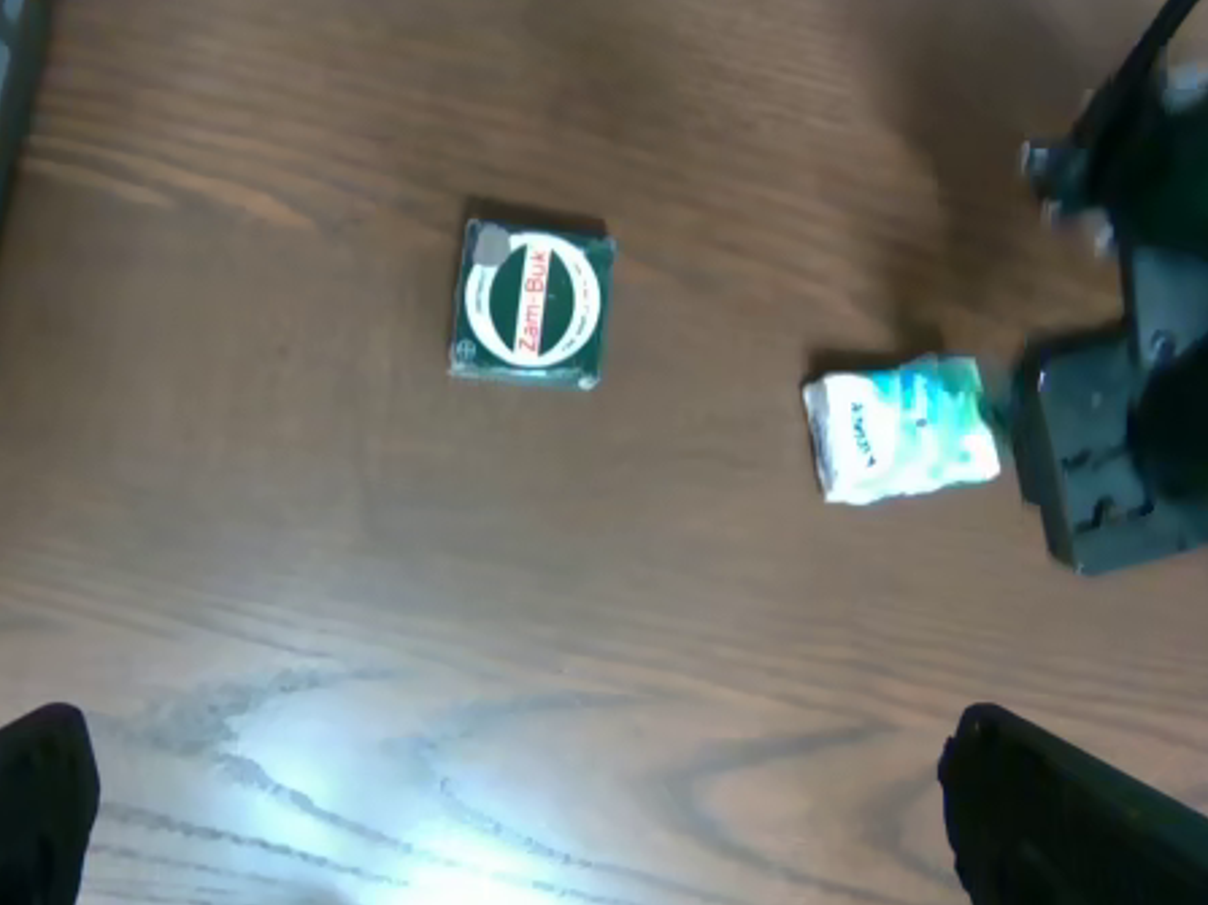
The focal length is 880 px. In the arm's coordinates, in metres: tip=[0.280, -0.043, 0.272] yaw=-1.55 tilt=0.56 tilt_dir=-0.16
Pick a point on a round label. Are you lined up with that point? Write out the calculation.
Round label: pixel (528, 303)
Going straight down, the gripper lands at: (435, 588)
Error right in the image ≈ 0.034 m
Error up in the image ≈ 0.118 m
Image right, in the arm's axes = (cos(yaw), sin(yaw)) = (cos(-1.55), sin(-1.55)) = (0.021, -1.000)
Image up, in the arm's axes = (-sin(yaw), cos(yaw)) = (1.000, 0.021)
Move = error right × image right + error up × image up = 0.034 × (0.021, -1.000) + 0.118 × (1.000, 0.021) = (0.119, -0.032) m
Goal = tip + move = (0.280, -0.043) + (0.119, -0.032) = (0.399, -0.075) m
Length of the move = √(0.119² + (-0.032)²) = 0.123 m
Lined up (within 0.02 m)? 0.123 ≥ 0.02, so no
